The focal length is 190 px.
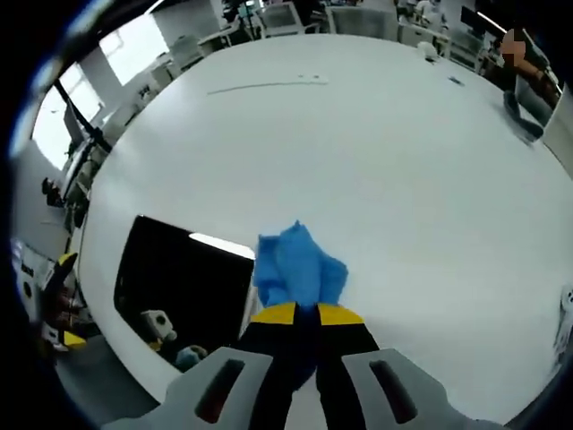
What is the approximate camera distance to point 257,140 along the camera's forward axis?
9.54 inches

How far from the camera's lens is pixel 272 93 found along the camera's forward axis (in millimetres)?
298

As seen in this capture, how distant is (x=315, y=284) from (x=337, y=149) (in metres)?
0.167

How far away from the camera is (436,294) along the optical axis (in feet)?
0.438

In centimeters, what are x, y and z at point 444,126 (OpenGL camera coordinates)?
(24.6, 15.6, -21.7)

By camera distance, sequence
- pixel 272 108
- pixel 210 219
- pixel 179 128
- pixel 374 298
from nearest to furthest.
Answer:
pixel 374 298 < pixel 210 219 < pixel 272 108 < pixel 179 128

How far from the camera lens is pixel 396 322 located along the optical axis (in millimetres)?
132

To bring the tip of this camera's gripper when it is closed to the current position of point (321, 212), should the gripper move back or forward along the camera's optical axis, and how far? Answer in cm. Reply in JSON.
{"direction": "forward", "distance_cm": 5.7}

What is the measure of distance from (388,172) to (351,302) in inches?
5.69

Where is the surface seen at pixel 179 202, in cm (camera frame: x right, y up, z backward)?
(-16.0, 2.3, -21.9)

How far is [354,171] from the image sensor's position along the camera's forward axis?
0.199 meters

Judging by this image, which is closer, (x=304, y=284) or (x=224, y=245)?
(x=304, y=284)

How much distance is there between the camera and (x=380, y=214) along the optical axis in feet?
0.574

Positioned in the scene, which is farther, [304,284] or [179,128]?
[179,128]

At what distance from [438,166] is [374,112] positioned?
0.126m

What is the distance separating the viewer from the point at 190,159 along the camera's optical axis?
0.831ft

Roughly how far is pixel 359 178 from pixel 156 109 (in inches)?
26.72

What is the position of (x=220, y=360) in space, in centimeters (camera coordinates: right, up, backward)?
(-2.8, -5.1, -5.0)

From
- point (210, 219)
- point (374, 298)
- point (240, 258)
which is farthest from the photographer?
point (210, 219)

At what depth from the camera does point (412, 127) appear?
0.221m

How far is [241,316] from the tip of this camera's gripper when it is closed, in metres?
0.072

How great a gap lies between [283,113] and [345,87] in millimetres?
137

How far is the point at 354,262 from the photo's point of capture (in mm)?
160

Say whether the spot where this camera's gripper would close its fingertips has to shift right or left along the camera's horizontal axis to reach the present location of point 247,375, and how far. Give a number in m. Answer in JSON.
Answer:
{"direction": "left", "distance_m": 0.028}

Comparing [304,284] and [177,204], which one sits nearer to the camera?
[304,284]

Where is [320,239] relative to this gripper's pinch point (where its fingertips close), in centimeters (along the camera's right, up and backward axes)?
(1.0, 3.7, -4.6)

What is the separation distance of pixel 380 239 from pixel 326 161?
0.106 metres
